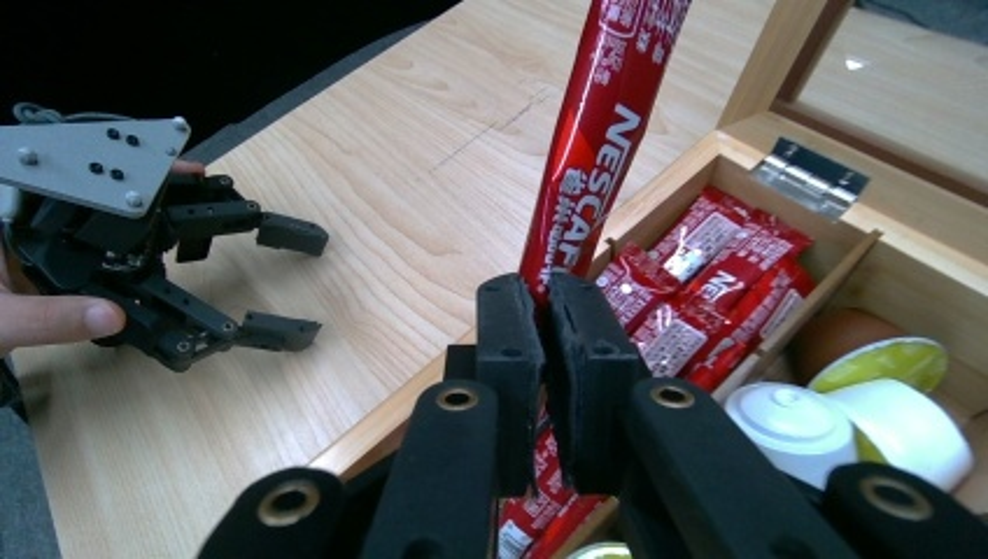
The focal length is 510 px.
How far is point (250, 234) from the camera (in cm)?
35.0
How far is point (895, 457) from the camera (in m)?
0.158
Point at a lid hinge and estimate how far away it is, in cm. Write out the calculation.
Position in the image: (809, 175)
Endpoints: (768, 158), (853, 200)
Apparent size = √((853 - 768)² + (200 - 158)²) = 95 px
Actual size ≈ 3.6 cm
Depth = focal length · actual size / apparent size = 510 · 3.6 / 95 = 19.3 cm
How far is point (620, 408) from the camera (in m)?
0.076
